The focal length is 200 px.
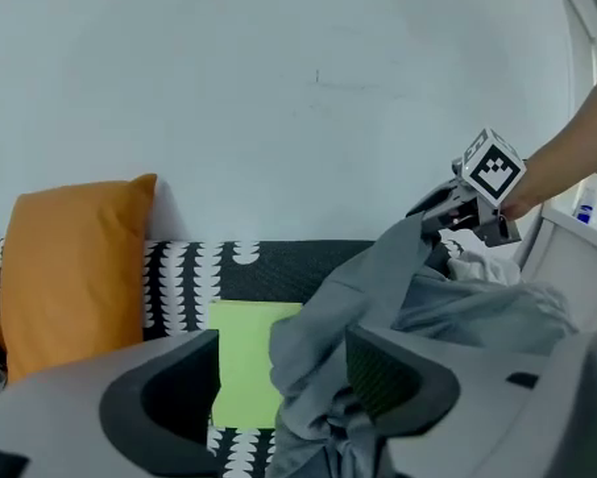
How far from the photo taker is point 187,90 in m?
0.24

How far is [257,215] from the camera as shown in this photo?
0.35m

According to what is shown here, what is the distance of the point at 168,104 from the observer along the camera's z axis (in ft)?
0.78

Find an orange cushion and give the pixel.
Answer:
(70, 271)

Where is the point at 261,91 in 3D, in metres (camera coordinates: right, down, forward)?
(-0.055, -0.231, 0.260)

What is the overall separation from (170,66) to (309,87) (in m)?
0.23

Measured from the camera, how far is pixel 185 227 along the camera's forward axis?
0.33m

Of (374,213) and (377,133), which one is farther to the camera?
(374,213)

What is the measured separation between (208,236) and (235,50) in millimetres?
321

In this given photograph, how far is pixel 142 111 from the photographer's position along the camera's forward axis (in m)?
0.23

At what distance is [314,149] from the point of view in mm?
315

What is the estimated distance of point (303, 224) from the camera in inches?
14.54

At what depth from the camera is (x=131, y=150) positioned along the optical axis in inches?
10.05

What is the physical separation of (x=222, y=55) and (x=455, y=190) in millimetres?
425

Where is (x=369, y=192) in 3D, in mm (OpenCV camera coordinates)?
(137, -87, 366)

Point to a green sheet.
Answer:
(247, 361)

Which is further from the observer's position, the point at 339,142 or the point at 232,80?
the point at 339,142

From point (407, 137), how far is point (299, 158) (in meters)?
0.21
